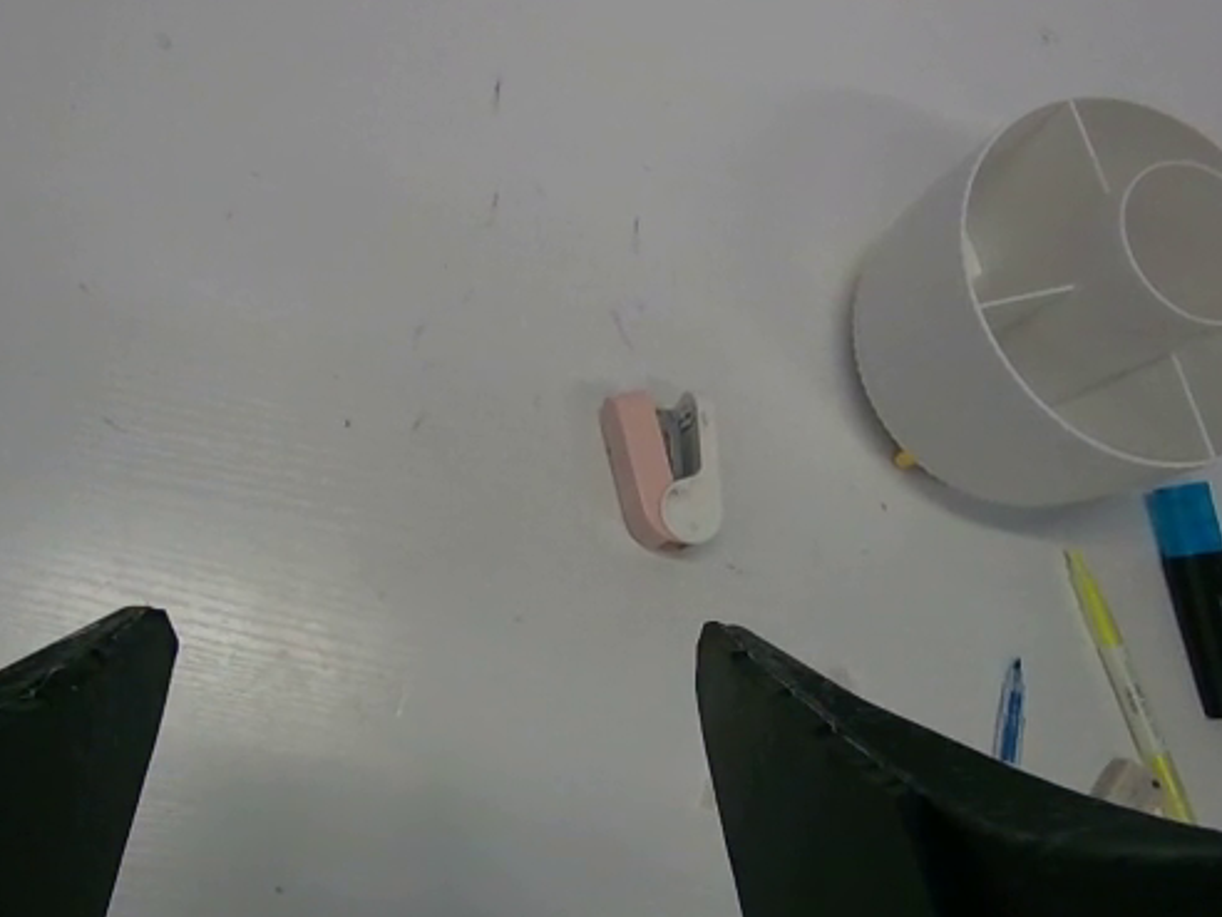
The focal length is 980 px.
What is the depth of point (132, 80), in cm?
39.8
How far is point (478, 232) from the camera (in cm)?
41.2
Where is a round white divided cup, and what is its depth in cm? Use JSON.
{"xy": [1076, 296], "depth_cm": 34.7}
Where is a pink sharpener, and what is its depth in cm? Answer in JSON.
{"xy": [666, 468], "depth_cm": 38.0}
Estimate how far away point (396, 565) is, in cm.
37.7
